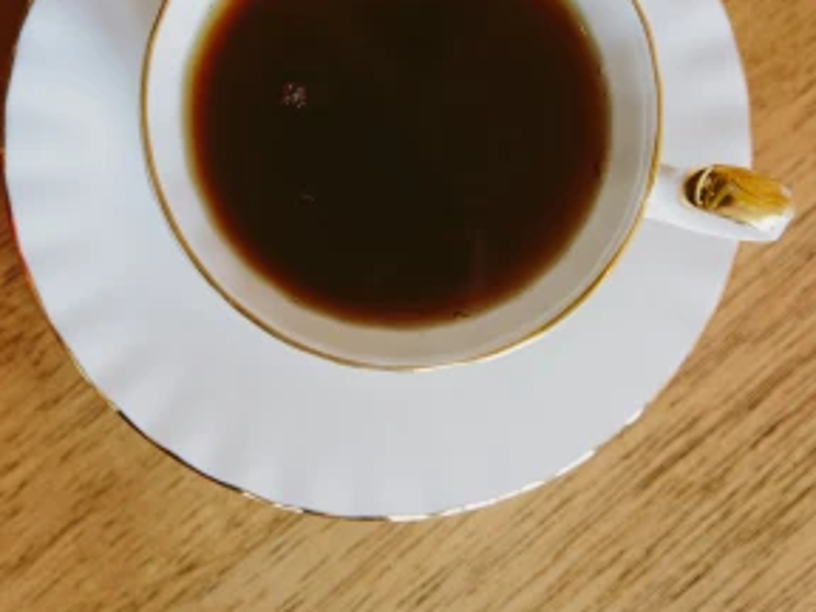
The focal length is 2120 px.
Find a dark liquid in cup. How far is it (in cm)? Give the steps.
Pixel: (398, 120)
Edge pixels: (196, 49), (596, 188)
Apparent span = √((596 − 196)² + (188 − 49)²) = 423 px
True span ≈ 7.9 cm
Depth = focal length × true span / apparent span = 2120 × 7.9 / 423 = 39.6 cm
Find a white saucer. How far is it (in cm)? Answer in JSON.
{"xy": [216, 347], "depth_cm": 39.8}
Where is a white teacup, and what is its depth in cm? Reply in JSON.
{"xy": [602, 21], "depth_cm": 38.0}
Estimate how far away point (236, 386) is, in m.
0.398
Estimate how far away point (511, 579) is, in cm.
41.9
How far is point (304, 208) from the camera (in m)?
0.398
